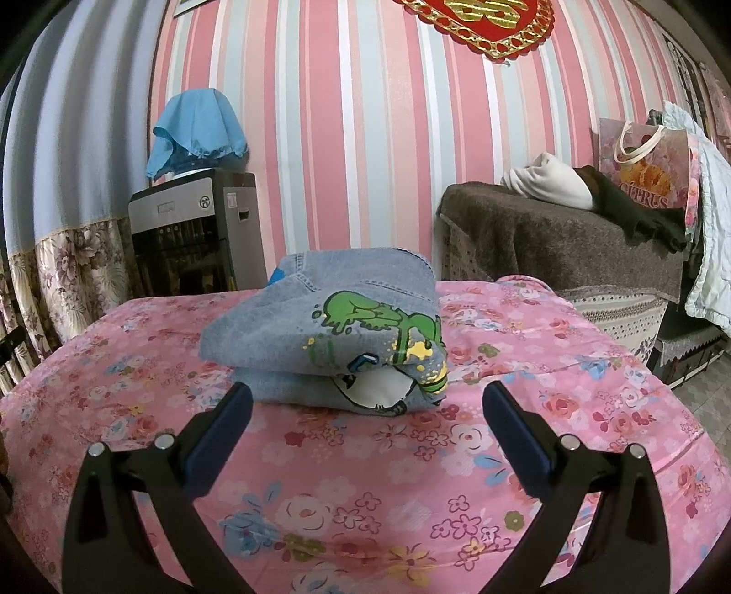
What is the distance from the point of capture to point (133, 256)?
76.9cm

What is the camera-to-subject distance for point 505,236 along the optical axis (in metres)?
0.518

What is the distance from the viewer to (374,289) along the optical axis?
305mm

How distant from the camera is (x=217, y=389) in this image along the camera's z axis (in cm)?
26.4

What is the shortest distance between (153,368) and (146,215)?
598 millimetres

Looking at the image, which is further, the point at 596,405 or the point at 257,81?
the point at 257,81

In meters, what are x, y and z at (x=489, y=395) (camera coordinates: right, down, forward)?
(0.048, 0.037, 0.097)

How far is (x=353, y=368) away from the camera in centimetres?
20.9

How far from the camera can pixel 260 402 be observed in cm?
24.7

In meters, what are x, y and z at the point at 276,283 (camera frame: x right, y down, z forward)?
(-0.107, -0.020, 0.323)

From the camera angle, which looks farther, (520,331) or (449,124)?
(449,124)

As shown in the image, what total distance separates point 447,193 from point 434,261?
262mm

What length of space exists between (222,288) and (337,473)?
2.414 feet

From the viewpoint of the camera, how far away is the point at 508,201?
59.1cm

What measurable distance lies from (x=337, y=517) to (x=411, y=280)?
0.971ft

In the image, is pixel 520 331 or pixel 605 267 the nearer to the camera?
pixel 520 331

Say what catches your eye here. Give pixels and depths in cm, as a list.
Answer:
- pink floral bedspread [366,480]: 16.4 cm
- brown-covered bench [571,233]: 46.2 cm
- folded light-blue denim garment [338,329]: 22.3 cm

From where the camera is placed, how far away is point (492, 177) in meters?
0.874
